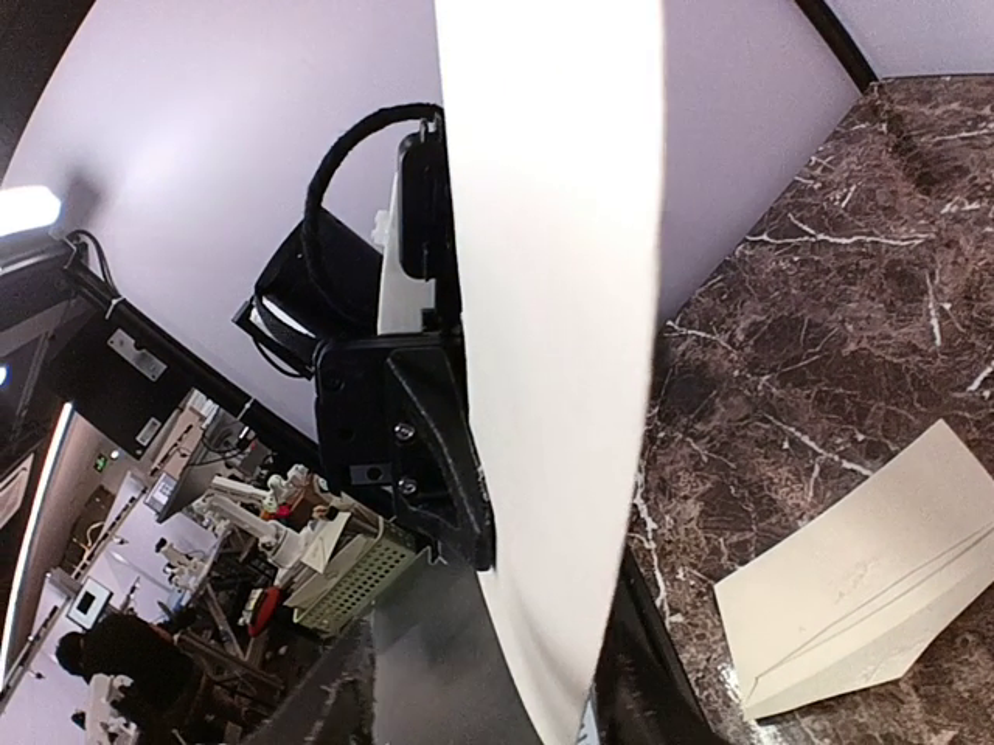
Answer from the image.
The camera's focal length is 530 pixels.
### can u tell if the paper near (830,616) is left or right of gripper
Right

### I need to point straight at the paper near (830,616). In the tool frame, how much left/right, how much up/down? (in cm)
22.8 cm to the right and 17.5 cm down

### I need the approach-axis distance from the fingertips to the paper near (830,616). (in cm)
Approximately 11.7 cm

